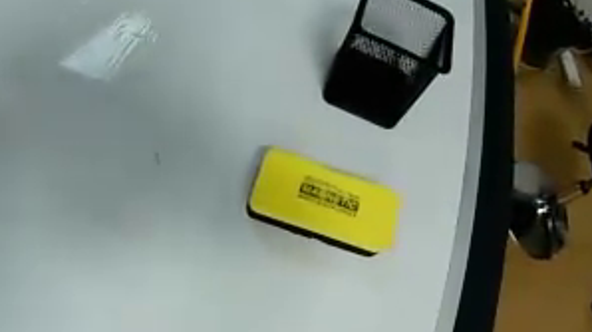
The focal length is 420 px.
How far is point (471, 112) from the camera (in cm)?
38.5
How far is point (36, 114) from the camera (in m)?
0.317
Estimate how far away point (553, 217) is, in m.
1.258
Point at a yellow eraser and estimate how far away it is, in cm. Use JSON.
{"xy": [302, 197], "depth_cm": 29.9}
